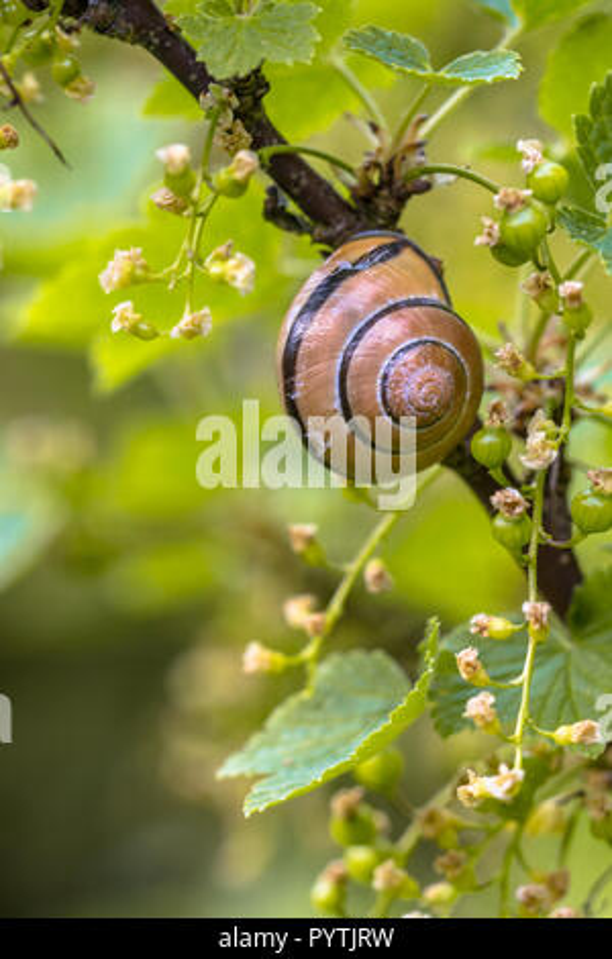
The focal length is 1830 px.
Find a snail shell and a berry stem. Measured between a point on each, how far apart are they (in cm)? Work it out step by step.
Snail shell: at (380, 351), depth: about 16.2 cm
Berry stem: at (531, 629), depth: about 16.0 cm
Difference in the image plane: about 2.8 cm
Depth difference = 16.2 - 16.0 = 0.2 cm
Distance = sqrt(difference in the image plane^2 + depth difference^2) = sqrt(2.8^2 + 0.2^2) = 2.8 cm
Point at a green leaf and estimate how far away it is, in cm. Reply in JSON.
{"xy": [331, 725], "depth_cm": 19.3}
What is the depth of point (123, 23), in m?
0.16
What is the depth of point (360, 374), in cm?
16.2
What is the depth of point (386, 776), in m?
0.19
